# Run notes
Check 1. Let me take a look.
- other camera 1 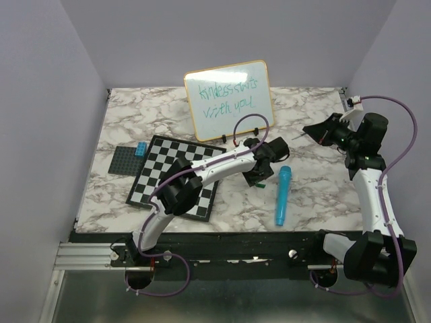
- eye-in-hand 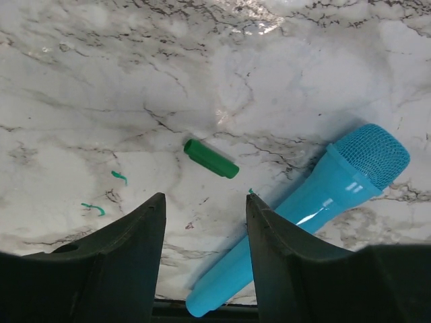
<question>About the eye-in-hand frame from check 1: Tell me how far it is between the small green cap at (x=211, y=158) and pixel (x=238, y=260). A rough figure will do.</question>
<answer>From the small green cap at (x=211, y=158) to pixel (x=238, y=260) it is 4 inches.</answer>
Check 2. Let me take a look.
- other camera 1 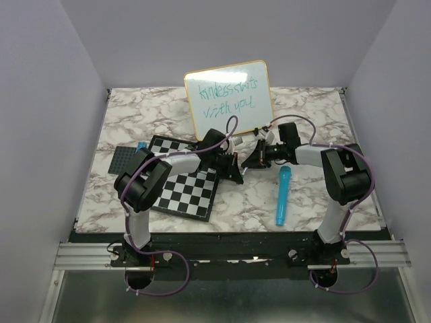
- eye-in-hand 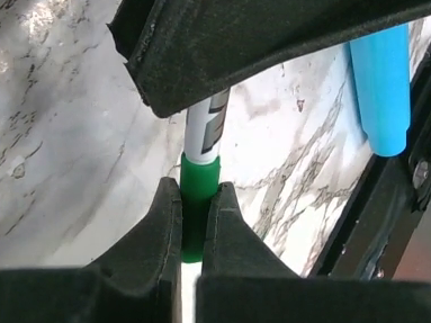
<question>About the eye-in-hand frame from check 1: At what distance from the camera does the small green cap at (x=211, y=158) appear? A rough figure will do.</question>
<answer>Along the camera's viewing axis, the small green cap at (x=211, y=158) is 7 inches out.</answer>
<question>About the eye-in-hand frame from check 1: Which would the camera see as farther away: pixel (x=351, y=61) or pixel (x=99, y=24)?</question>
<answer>Depth comparison of pixel (x=351, y=61) and pixel (x=99, y=24): the farther is pixel (x=351, y=61).</answer>
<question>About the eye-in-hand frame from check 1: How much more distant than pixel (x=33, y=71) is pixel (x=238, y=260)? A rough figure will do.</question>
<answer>How much farther pixel (x=238, y=260) is than pixel (x=33, y=71) from the camera: 4 inches.</answer>
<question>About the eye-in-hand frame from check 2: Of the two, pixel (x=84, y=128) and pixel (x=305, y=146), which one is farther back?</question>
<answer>Ranking pixel (x=84, y=128) and pixel (x=305, y=146) by depth, the farther comes out as pixel (x=305, y=146).</answer>
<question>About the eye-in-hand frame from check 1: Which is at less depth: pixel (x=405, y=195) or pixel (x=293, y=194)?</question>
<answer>Of pixel (x=293, y=194) and pixel (x=405, y=195), the one nearer the lens is pixel (x=293, y=194).</answer>
